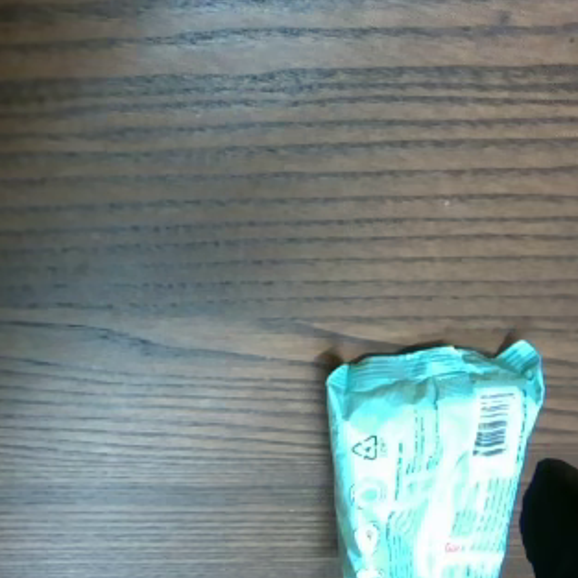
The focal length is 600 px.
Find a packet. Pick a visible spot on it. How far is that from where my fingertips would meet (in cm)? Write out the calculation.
Where the fingertips would meet: at (220, 487), depth ≈ 9.5 cm
Packet: at (431, 468), depth ≈ 20.6 cm
Ahead = object depth - fingertip depth = 20.6 - 9.5 = 11.1 cm
Right of the fingertips ≈ 7.1 cm
Down from the fingertips ≈ 3.3 cm
Total distance = sqrt(ahead^2 + right^2 + down^2) = sqrt(11.1^2 + 7.1^2 + 3.3^2) = 13.6 cm
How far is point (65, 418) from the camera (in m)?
0.203
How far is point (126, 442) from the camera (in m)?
0.212
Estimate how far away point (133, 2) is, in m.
0.151
